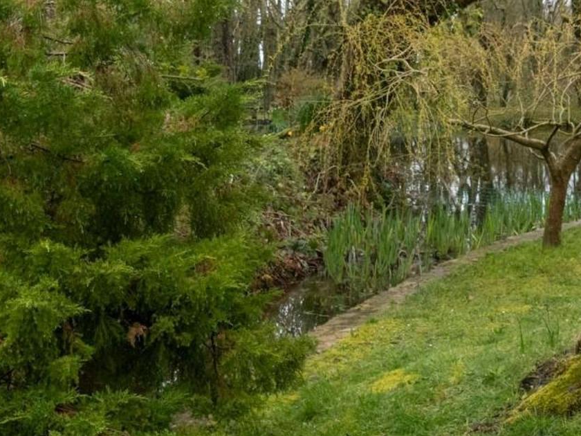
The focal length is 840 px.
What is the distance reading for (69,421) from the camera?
2.51 metres

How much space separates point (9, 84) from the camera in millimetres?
2520

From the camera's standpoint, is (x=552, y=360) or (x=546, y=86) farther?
(x=546, y=86)

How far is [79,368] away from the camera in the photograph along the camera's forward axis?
2670 millimetres

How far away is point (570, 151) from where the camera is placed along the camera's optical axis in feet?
26.0

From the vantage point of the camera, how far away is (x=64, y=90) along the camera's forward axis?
266cm

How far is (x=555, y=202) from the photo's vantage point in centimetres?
811

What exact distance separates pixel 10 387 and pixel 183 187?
2.58ft

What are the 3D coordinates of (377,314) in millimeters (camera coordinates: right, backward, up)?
(711, -6858, -763)

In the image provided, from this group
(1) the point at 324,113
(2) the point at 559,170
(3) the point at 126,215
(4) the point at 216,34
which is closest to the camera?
(3) the point at 126,215

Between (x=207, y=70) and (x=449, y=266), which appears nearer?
(x=207, y=70)

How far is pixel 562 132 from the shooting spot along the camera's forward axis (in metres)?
8.92

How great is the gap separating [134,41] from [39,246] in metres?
0.86

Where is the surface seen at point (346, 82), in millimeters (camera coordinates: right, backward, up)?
(638, -9523, 1544)

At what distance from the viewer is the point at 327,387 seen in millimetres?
4807

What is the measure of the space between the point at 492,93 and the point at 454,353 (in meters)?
5.06

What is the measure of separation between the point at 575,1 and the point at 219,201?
8.28 m

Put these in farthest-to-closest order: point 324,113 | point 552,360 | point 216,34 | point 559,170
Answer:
1. point 216,34
2. point 324,113
3. point 559,170
4. point 552,360

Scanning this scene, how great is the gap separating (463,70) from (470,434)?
5.75 metres

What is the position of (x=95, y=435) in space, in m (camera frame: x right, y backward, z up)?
(-0.51, -2.49, -0.58)

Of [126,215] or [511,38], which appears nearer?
[126,215]

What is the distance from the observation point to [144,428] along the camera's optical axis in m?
2.65

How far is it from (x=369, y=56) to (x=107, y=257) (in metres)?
6.59
